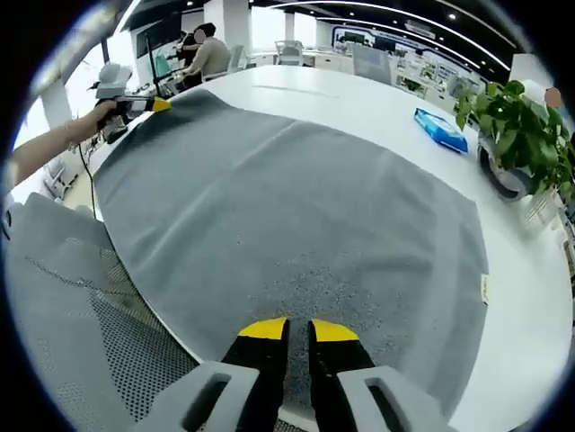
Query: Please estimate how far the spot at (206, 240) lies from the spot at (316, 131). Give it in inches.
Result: 9
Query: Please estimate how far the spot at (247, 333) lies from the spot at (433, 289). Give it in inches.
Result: 6
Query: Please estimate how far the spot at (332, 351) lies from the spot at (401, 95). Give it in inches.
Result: 35
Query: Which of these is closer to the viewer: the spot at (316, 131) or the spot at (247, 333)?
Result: spot at (247, 333)
